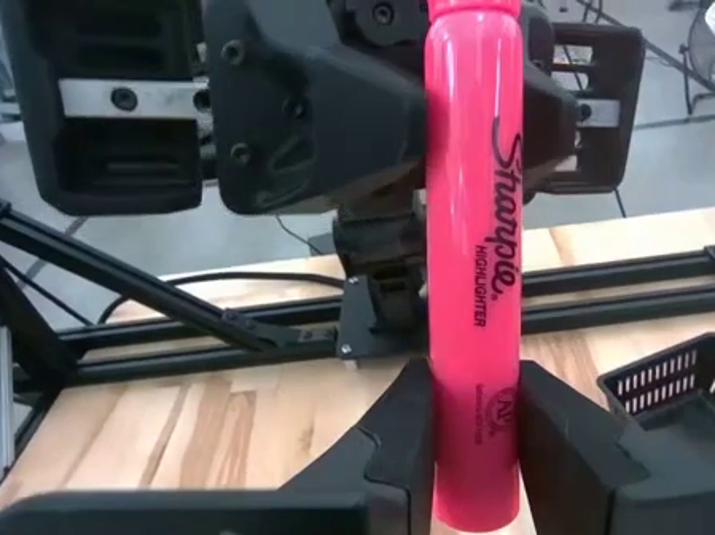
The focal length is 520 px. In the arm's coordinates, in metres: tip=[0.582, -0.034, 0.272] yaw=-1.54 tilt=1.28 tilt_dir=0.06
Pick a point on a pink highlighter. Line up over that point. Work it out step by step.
Pink highlighter: pixel (473, 42)
Where the gripper would land: (473, 376)
Gap right in the picture ~ 0.002 m
Gap up in the picture ~ 0.012 m
Picture right, in the arm's axes = (cos(yaw), sin(yaw)) = (cos(-1.54), sin(-1.54)) = (0.031, -1.000)
Picture up, in the arm's axes = (-sin(yaw), cos(yaw)) = (1.000, 0.031)
Move = gap right * picture right + gap up * picture up = 0.002 * (0.031, -1.000) + 0.012 * (1.000, 0.031) = (0.012, -0.002) m
Goal = tip + move = (0.582, -0.034) + (0.012, -0.002) = (0.594, -0.036) m
Length of the move = sqrt(0.012**2 + (-0.002)**2) = 0.012 m
Lined up to begin with (within 0.02 m)? 0.012 < 0.02, so yes
